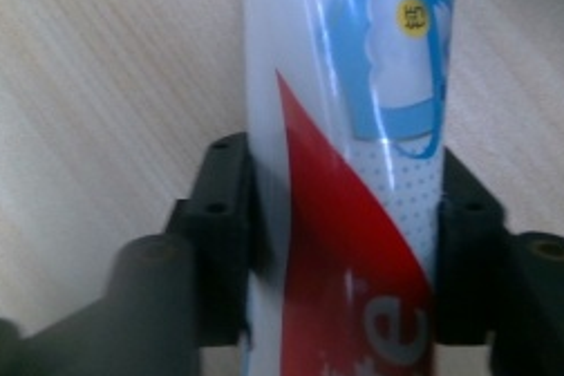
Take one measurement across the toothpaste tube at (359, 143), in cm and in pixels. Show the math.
Physical span ≈ 2.9 cm
Edge pixels: (251, 143), (439, 143)
Span in pixels = 439 - 251 = 188 px
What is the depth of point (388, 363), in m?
0.068
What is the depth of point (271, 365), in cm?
7.6
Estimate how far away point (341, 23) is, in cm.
6.7
